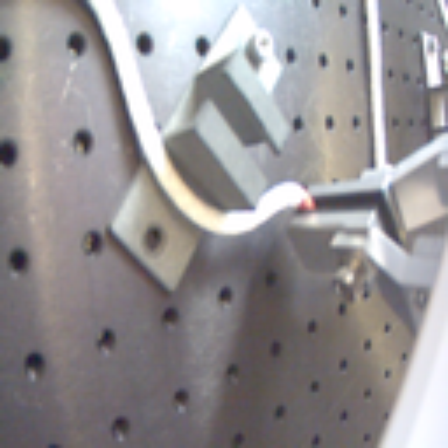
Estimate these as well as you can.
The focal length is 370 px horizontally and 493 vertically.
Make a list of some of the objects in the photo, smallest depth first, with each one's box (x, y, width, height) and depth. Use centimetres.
1. white cable: [84, 0, 228, 234]; 10.7 cm
2. gray metal bracket: [112, 7, 178, 283]; 11.6 cm
3. metal screw: [248, 28, 25, 38]; 13.7 cm
4. gray metal bracket: [420, 32, 28, 104]; 25.7 cm

